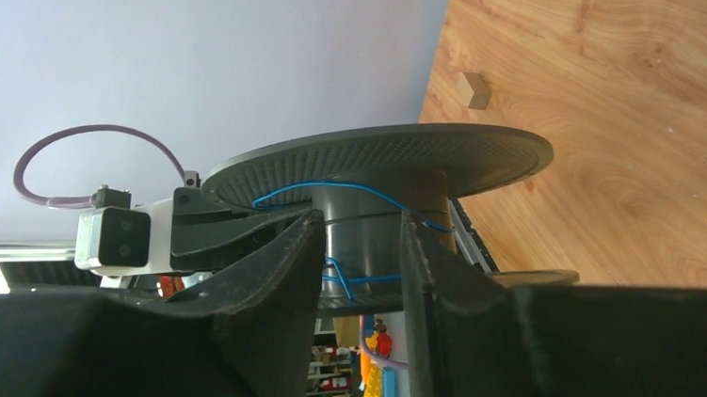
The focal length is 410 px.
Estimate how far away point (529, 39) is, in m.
0.435
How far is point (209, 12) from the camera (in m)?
0.635
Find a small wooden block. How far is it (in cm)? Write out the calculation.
Position in the image: (474, 91)
Opposite edges: (458, 91), (490, 91)
Span in the image = 490 − 458 = 32 px
Real span ≈ 4.0 cm
Distance = focal length × real span ÷ span in the image = 410 × 4.0 ÷ 32 = 51.2 cm
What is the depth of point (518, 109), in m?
0.452
